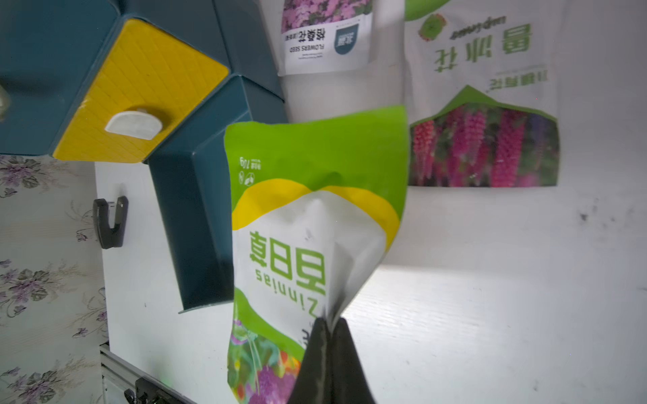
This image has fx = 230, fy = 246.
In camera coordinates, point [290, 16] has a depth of 9.8 inches.
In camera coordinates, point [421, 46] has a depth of 7.4 inches.
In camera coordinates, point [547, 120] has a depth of 6.0 inches.
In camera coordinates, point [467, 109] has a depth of 6.8 inches.
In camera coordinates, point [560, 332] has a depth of 6.1 inches.
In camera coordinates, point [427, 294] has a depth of 7.7 inches.
